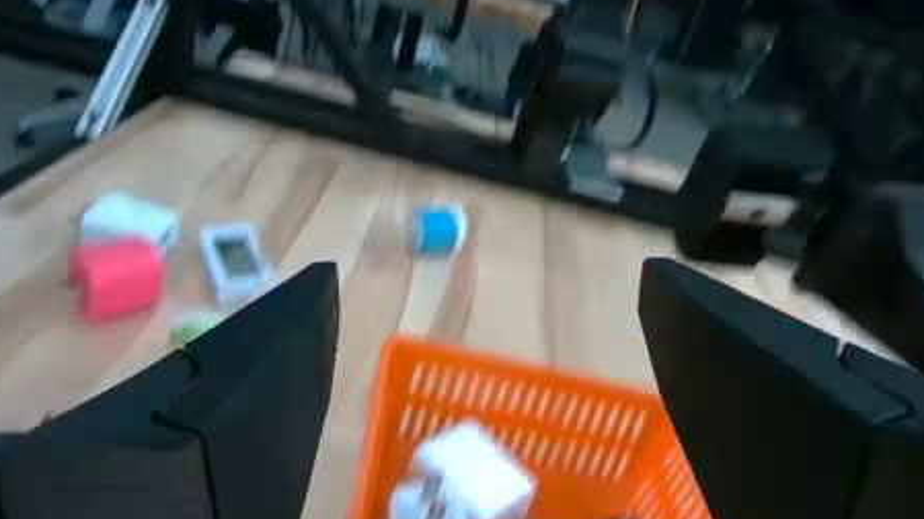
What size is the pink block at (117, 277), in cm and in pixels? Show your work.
Real size ≈ 4.1 cm
Endpoints: (111, 240), (123, 314)
Size in the image = √((123 − 111)² + (314 − 240)²) = 75 px
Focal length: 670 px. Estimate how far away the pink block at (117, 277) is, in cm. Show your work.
Depth = focal length × real size ÷ size in the image = 670 × 4.1 ÷ 75 = 36.6 cm
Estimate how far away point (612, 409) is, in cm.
32.9
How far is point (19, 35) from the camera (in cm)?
64.7
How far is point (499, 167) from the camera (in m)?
0.632
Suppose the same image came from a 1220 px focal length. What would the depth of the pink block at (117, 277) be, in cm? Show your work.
Depth = focal length × real size ÷ size in the image = 1220 × 4.1 ÷ 75 = 66.7 cm
